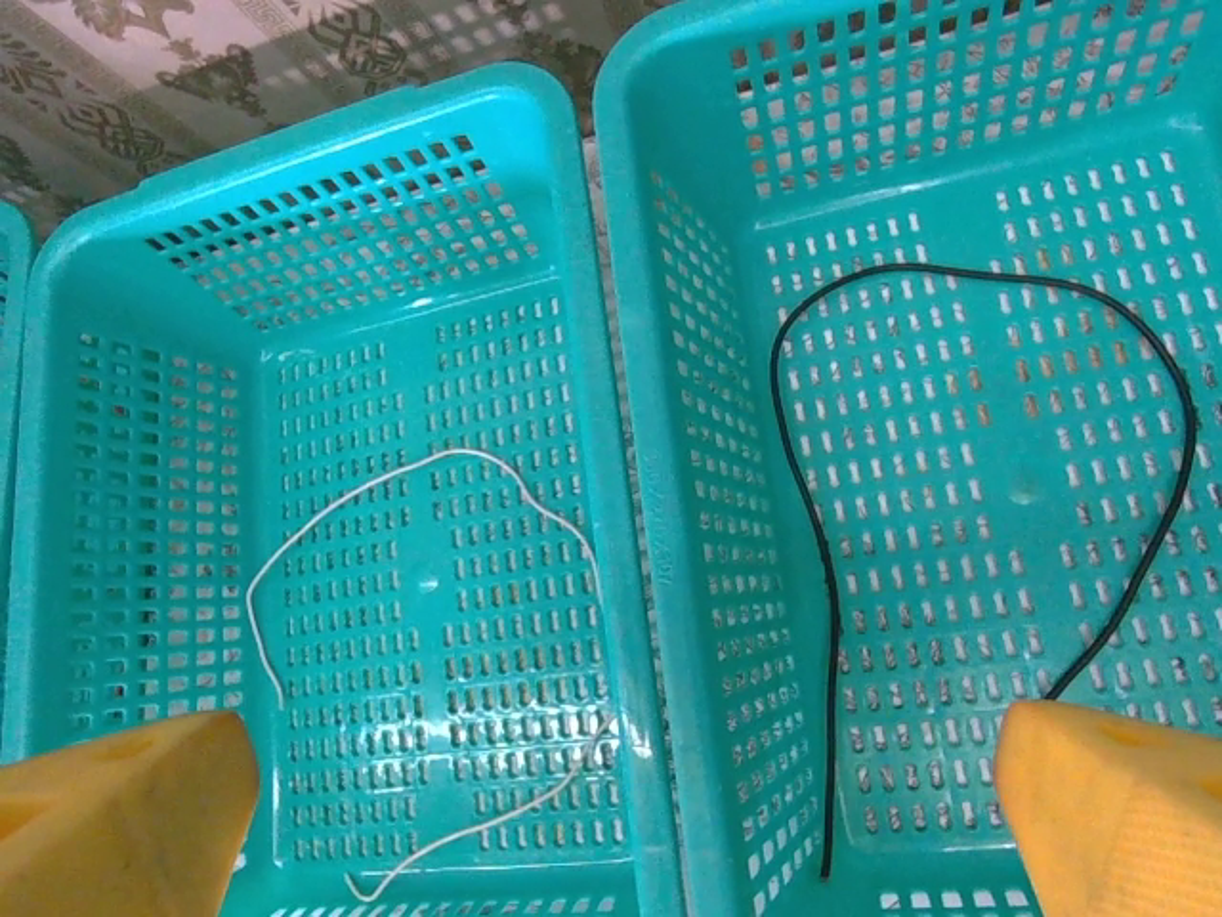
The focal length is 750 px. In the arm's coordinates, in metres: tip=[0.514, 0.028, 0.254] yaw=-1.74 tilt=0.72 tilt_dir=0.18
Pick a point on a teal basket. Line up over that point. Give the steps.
Teal basket: pixel (354, 295)
Going straight down, the gripper lands at: (772, 670)
Gap right in the picture ≈ -0.199 m
Gap up in the picture ≈ 0.185 m
Picture right, in the arm's axes = (cos(yaw), sin(yaw)) = (cos(-1.74), sin(-1.74)) = (-0.168, -0.986)
Picture up, in the arm's axes = (-sin(yaw), cos(yaw)) = (0.986, -0.168)
Move = gap right × picture right + gap up × picture up = -0.199 × (-0.168, -0.986) + 0.185 × (0.986, -0.168) = (0.216, 0.165) m
Goal = tip + move = (0.514, 0.028) + (0.216, 0.165) = (0.730, 0.193) m
Distance to move = √(0.216² + 0.165²) = 0.272 m
Lined up before the move (within 0.02 m)? 0.272 ≥ 0.02, so no
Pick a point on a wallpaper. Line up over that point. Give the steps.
Wallpaper: pixel (121, 90)
Going straight down, the gripper lands at: (772, 670)
Gap right in the picture ≈ -0.273 m
Gap up in the picture ≈ 0.263 m
Picture right, in the arm's axes = (cos(yaw), sin(yaw)) = (cos(-1.74), sin(-1.74)) = (-0.168, -0.986)
Picture up, in the arm's axes = (-sin(yaw), cos(yaw)) = (0.986, -0.168)
Move = gap right × picture right + gap up × picture up = -0.273 × (-0.168, -0.986) + 0.263 × (0.986, -0.168) = (0.305, 0.225) m
Goal = tip + move = (0.514, 0.028) + (0.305, 0.225) = (0.819, 0.253) m
Distance to move = √(0.305² + 0.225²) = 0.379 m
Lined up before the move (within 0.02 m)? 0.379 ≥ 0.02, so no
